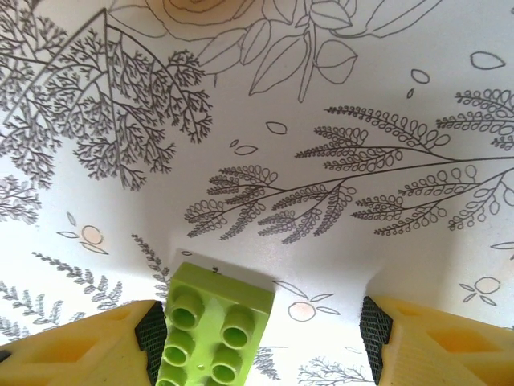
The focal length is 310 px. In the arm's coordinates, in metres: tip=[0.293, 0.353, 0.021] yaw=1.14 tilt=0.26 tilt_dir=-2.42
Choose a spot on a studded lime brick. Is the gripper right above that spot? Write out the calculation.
Studded lime brick: pixel (217, 313)
Going straight down, the gripper lands at: (263, 311)
Gap right in the picture ~ -0.015 m
Gap up in the picture ~ -0.004 m
Picture right, in the arm's axes = (cos(yaw), sin(yaw)) = (cos(1.14), sin(1.14)) = (0.418, 0.909)
Picture up, in the arm's axes = (-sin(yaw), cos(yaw)) = (-0.909, 0.418)
Move = gap right * picture right + gap up * picture up = -0.015 * (0.418, 0.909) + (-0.004) * (-0.909, 0.418) = (-0.003, -0.015) m
New position = tip + move = (0.293, 0.353) + (-0.003, -0.015) = (0.290, 0.338) m
Length of the move = sqrt((-0.003)**2 + (-0.015)**2) = 0.015 m
Lined up (within 0.02 m)? 0.015 < 0.02, so yes
